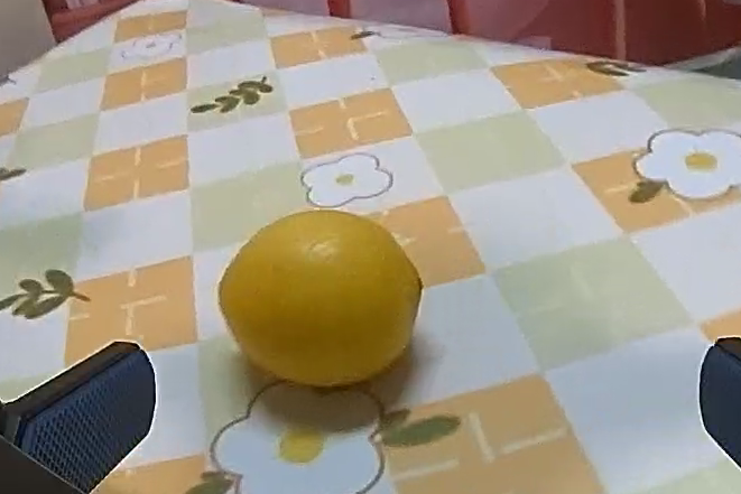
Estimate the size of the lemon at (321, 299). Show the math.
True span ≈ 5.9 cm
Opposite edges: (243, 352), (401, 247)
Apparent span = √((401 - 243)² + (352 - 247)²) = 190 px
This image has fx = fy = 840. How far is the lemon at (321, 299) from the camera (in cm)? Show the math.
Depth = focal length · true span / apparent span = 840 · 5.9 / 190 = 26.1 cm
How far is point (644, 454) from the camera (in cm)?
22.6
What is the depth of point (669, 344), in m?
0.262
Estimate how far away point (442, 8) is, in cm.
92.0
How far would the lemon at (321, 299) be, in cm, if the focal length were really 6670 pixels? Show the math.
Depth = focal length · true span / apparent span = 6670 · 5.9 / 190 = 207.1 cm
